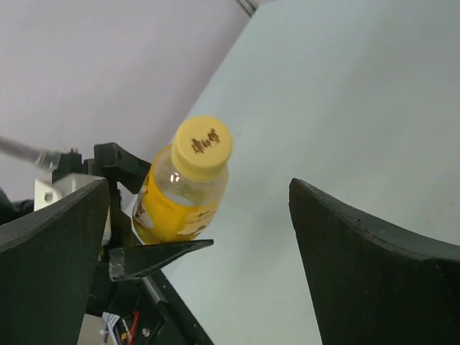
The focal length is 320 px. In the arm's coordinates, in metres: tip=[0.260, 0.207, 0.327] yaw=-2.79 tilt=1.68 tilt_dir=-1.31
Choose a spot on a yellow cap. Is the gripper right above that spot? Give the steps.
Yellow cap: at (201, 145)
Spot straight below the gripper: (420, 342)
Error right in the picture ≈ 0.003 m
Error up in the picture ≈ 0.023 m
Picture right, in the arm's axes = (cos(yaw), sin(yaw)) = (cos(-2.79), sin(-2.79)) = (-0.939, -0.344)
Picture up, in the arm's axes = (-sin(yaw), cos(yaw)) = (0.344, -0.939)
Move = error right · picture right + error up · picture up = 0.003 · (-0.939, -0.344) + 0.023 · (0.344, -0.939) = (0.005, -0.023) m
New position = tip + move = (0.260, 0.207) + (0.005, -0.023) = (0.265, 0.184) m
Distance to move = √(0.005² + (-0.023)²) = 0.024 m
Lined up (within 0.02 m)? 0.024 ≥ 0.02, so no
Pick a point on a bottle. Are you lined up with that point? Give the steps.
Bottle: at (183, 189)
Spot straight below the gripper: (420, 342)
Error right in the picture ≈ -0.033 m
Error up in the picture ≈ 0.030 m
Picture right, in the arm's axes = (cos(yaw), sin(yaw)) = (cos(-2.79), sin(-2.79)) = (-0.939, -0.344)
Picture up, in the arm's axes = (-sin(yaw), cos(yaw)) = (0.344, -0.939)
Move = error right · picture right + error up · picture up = -0.033 · (-0.939, -0.344) + 0.030 · (0.344, -0.939) = (0.041, -0.017) m
New position = tip + move = (0.260, 0.207) + (0.041, -0.017) = (0.301, 0.190) m
Distance to move = √(0.041² + (-0.017)²) = 0.044 m
Lined up (within 0.02 m)? 0.044 ≥ 0.02, so no
